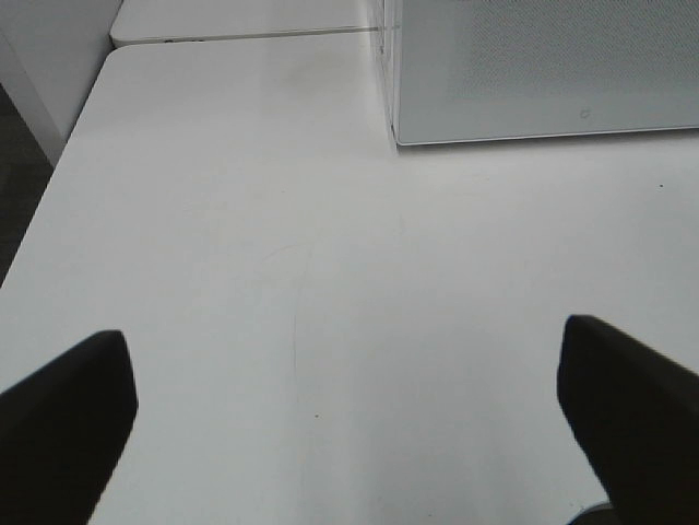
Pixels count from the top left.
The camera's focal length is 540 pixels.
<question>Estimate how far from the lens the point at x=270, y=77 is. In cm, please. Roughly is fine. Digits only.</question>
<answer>64</answer>
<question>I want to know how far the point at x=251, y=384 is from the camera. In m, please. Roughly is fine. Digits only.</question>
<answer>0.39</answer>
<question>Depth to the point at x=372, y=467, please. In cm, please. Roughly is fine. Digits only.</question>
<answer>35</answer>
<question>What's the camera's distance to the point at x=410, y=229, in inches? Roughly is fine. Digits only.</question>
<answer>19</answer>
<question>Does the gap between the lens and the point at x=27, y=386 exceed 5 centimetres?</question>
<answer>Yes.</answer>
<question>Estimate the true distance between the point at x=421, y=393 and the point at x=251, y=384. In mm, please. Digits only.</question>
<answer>122</answer>
